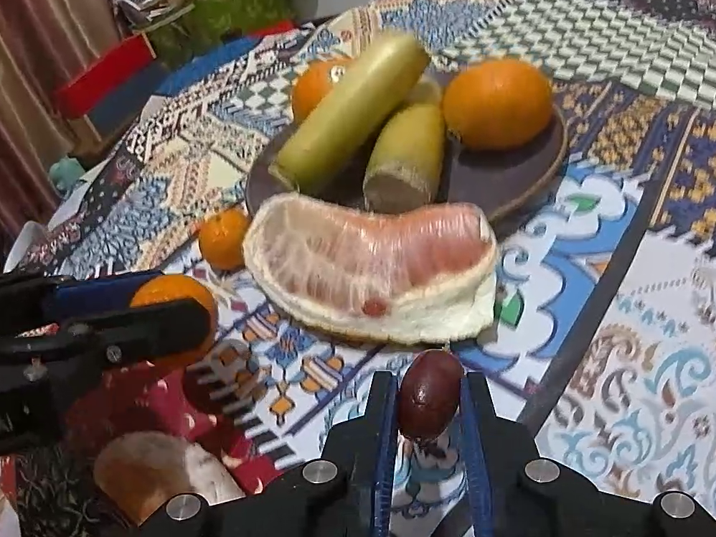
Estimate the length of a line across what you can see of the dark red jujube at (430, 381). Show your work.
True span ~ 2.6 cm
Opposite edges: (422, 439), (436, 349)
Span in the image = sqrt((436 - 422)**2 + (439 - 349)**2) = 91 px
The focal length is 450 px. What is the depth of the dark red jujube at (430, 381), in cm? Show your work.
Depth = focal length * true span / span in the image = 450 * 2.6 / 91 = 12.9 cm
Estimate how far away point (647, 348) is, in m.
0.148
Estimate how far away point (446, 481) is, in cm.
13.4
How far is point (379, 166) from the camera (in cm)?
20.0
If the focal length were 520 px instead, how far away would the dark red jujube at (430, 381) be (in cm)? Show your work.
Depth = focal length * true span / span in the image = 520 * 2.6 / 91 = 14.9 cm
